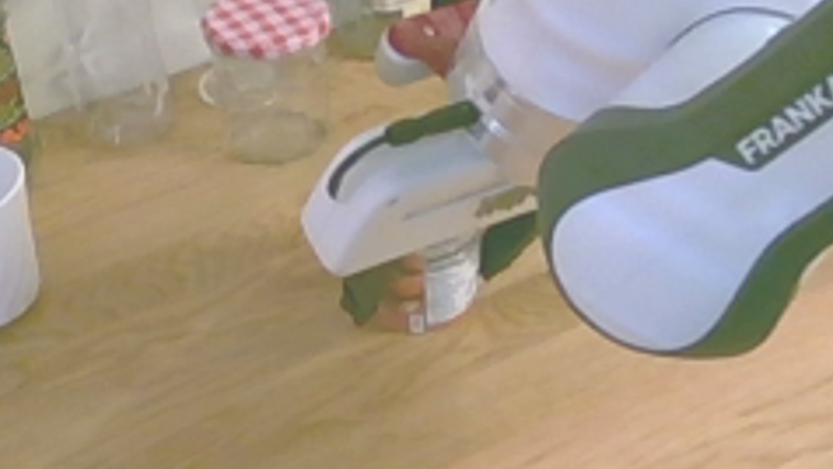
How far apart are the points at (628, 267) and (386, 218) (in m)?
0.173
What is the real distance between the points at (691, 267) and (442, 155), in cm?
18.2
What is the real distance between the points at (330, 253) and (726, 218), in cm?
23.8
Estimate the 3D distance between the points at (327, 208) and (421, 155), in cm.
5.2
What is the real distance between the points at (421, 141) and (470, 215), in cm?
8.0
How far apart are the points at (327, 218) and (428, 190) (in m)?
0.050
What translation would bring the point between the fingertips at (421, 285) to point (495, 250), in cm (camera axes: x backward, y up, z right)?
-0.1, 2.0, 4.1
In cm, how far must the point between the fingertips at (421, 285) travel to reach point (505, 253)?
5.0
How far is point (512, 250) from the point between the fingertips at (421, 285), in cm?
5.5
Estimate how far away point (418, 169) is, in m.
0.603
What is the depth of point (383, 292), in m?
0.718
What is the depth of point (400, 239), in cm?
64.5
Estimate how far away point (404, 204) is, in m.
0.610
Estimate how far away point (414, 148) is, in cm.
60.3
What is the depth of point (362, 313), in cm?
73.9
